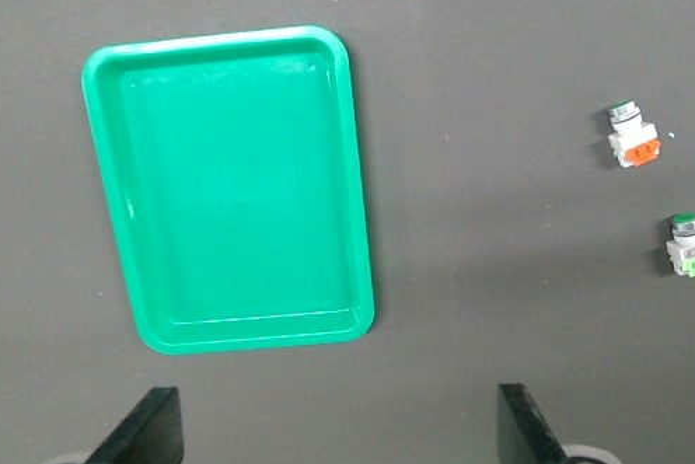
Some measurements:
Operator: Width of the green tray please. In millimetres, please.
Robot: approx. 264 mm
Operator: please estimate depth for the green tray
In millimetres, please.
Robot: approx. 571 mm
